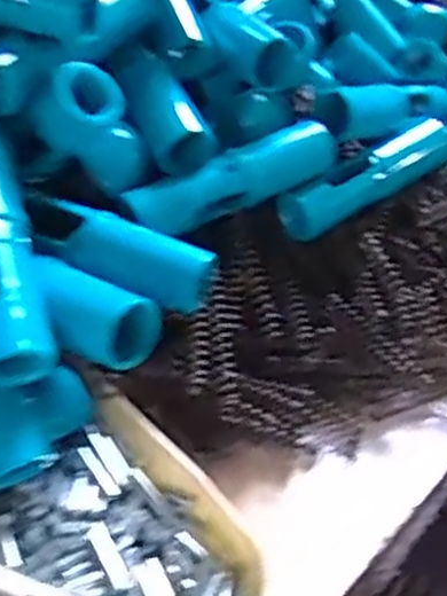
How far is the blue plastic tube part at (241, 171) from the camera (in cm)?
40.8
